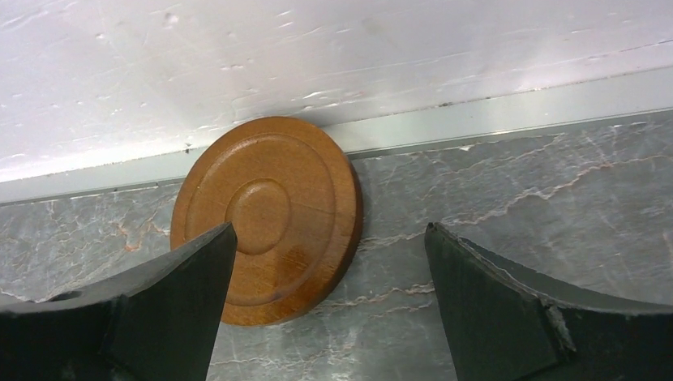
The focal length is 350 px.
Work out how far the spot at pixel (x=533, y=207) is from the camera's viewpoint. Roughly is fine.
6 in
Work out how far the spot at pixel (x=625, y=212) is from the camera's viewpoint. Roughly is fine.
5 in
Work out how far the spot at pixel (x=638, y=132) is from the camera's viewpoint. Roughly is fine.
5 in
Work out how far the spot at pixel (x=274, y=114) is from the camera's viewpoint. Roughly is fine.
8 in
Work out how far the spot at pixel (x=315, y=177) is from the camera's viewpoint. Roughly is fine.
7 in
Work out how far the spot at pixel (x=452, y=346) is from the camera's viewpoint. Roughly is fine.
5 in
